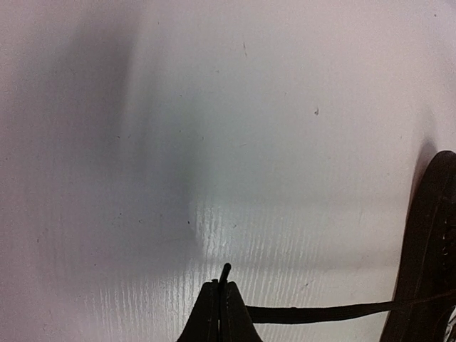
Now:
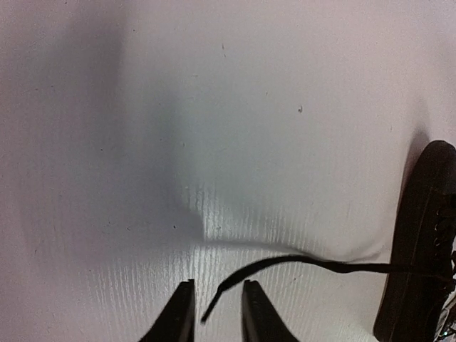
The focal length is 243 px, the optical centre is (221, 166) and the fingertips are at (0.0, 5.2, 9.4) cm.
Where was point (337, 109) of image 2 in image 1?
[351, 114]
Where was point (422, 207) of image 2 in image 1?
[431, 215]
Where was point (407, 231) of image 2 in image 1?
[417, 237]
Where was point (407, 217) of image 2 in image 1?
[416, 224]
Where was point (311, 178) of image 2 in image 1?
[325, 181]
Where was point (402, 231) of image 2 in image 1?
[411, 238]
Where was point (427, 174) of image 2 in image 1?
[436, 182]
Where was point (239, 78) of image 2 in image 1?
[259, 77]
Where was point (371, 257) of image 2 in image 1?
[381, 264]
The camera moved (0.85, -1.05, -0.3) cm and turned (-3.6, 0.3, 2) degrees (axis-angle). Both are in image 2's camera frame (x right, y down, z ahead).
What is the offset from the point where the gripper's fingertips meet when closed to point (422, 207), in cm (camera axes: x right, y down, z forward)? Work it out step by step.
Same point in image 1: (431, 215)
Lens distortion: large, but it mostly cancels out here
Corrected for the turn = (431, 215) rotated by (3.6, -0.3, -2) degrees = (428, 192)
Disparity in y = 192 - 207 = -15 px
Pixels from centre = 192 - 166 = 26 px
Depth = (focal length * move down - pixels from centre * move ahead) / disparity = (243 * (-1.05) - 26 * (-0.3)) / (-15) = (-255.15 - (-7.8)) / (-15) = -247.35 / (-15) = 16.5 cm
Right of the camera: about 18.1 cm
Down from the camera: about 3.7 cm
From the fingertips = (right, down, depth) - fingertips = (18.1, 3.7, 16.5) - (0.0, 5.2, 9.4) = (18.1, -1.5, 7.1) cm
Between the fingers? no
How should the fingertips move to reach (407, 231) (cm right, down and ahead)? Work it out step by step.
Same point in image 1: (417, 237)
Lens distortion: too large to triangulate
Depth: about 18.1 cm
Right of the camera: about 17.9 cm
Down from the camera: about 6.2 cm
From the fingertips = (right, down, depth) - fingertips = (17.9, 6.2, 18.1) - (0.0, 5.2, 9.4) = (17.9, 1.0, 8.7) cm
Between the fingers? no
